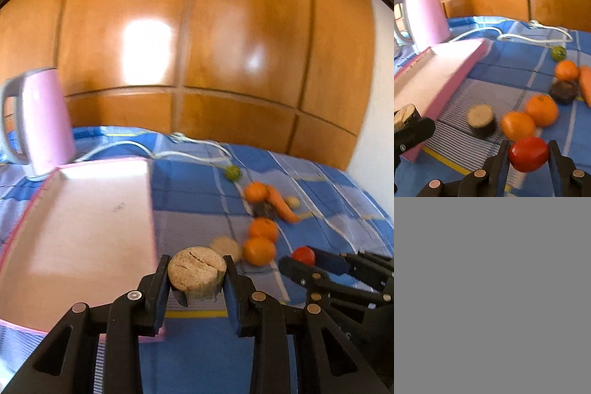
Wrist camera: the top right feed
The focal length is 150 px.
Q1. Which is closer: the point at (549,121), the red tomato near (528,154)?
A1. red tomato near (528,154)

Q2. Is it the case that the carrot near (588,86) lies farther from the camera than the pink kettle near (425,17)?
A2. No.

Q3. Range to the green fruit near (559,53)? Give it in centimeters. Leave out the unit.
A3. 27.0

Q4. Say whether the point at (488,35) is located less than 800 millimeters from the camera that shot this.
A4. Yes.

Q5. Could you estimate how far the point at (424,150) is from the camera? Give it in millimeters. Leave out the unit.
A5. 182

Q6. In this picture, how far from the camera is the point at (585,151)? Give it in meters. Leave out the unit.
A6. 0.137

